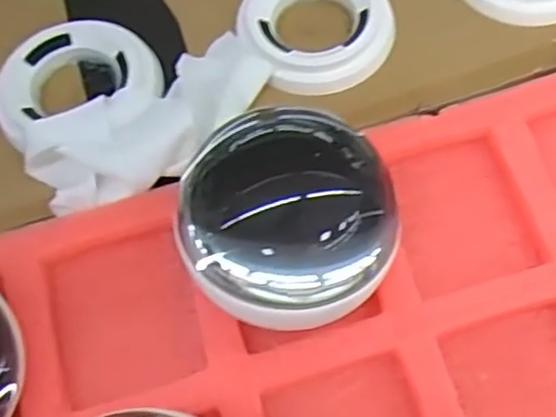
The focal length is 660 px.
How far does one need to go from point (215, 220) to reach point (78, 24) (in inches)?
6.06

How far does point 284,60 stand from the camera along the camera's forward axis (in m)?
0.297

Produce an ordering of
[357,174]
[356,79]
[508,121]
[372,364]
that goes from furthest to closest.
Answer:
[356,79] → [508,121] → [372,364] → [357,174]

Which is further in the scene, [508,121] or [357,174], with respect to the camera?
[508,121]

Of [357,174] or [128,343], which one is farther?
[128,343]

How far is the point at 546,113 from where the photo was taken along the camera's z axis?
274 mm

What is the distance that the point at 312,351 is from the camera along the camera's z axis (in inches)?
9.84

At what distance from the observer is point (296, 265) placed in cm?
21.7

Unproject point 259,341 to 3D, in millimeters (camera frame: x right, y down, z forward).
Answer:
(-7, 51, 254)

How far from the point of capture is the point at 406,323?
24.7 centimetres

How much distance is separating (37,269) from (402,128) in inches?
6.29

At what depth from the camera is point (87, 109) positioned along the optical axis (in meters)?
0.297

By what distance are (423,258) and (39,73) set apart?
0.628 ft

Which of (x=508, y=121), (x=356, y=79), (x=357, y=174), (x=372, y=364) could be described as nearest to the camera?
(x=357, y=174)

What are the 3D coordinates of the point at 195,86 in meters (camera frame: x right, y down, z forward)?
(-0.036, -0.053, 0.300)

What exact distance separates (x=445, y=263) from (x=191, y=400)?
0.362 feet

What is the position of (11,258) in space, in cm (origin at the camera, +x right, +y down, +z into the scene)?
(-10.5, 2.0, 27.4)

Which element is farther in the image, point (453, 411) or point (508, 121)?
point (508, 121)

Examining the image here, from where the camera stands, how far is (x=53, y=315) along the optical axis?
0.269m

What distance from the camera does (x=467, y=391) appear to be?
0.238m

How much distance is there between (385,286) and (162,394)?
0.306ft

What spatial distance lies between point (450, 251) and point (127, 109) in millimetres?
151

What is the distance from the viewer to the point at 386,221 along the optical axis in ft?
0.742
